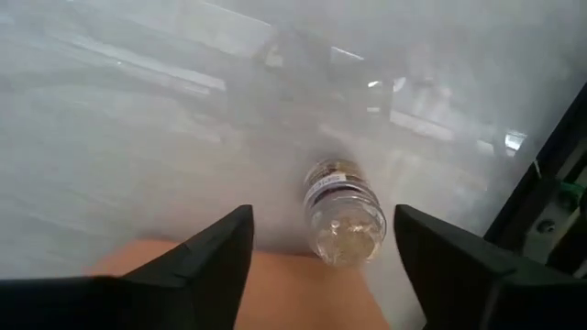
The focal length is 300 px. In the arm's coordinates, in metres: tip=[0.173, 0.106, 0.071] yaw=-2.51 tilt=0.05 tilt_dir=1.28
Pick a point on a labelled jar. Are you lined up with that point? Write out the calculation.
Labelled jar: at (343, 214)
Spot straight below the gripper: (319, 145)
Gap right in the image ≈ 0.010 m
Gap up in the image ≈ -0.013 m
Image right, in the arm's axes = (cos(yaw), sin(yaw)) = (cos(-2.51), sin(-2.51)) = (-0.807, -0.590)
Image up, in the arm's axes = (-sin(yaw), cos(yaw)) = (0.590, -0.807)
Move = gap right × image right + gap up × image up = 0.010 × (-0.807, -0.590) + (-0.013) × (0.590, -0.807) = (-0.016, 0.005) m
Target = tip + move = (0.173, 0.106) + (-0.016, 0.005) = (0.157, 0.111) m
Length of the move = √((-0.016)² + 0.005²) = 0.017 m
Lined up (within 0.02 m)? 0.017 < 0.02, so yes
